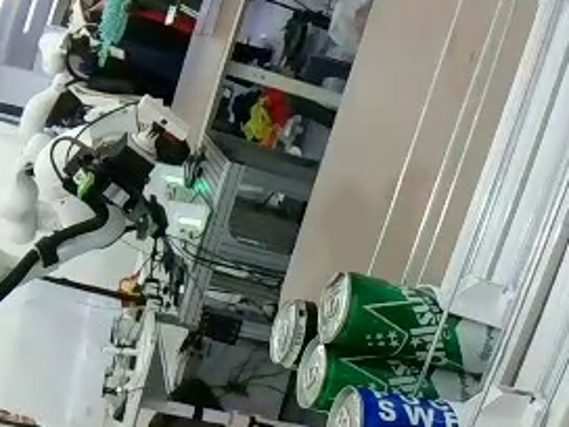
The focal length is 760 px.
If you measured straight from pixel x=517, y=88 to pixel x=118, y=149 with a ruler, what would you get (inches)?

About 23.1 in apart.

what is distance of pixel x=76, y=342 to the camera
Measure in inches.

The depth is 109.4 in.

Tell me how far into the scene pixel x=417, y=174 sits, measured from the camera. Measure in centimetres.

Roughly 79.1 cm from the viewpoint.

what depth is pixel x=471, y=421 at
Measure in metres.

It's roughly 0.457 m from the lens.

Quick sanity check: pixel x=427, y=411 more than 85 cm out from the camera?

no

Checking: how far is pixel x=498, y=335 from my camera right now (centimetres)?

I'd estimate 53.1 cm.

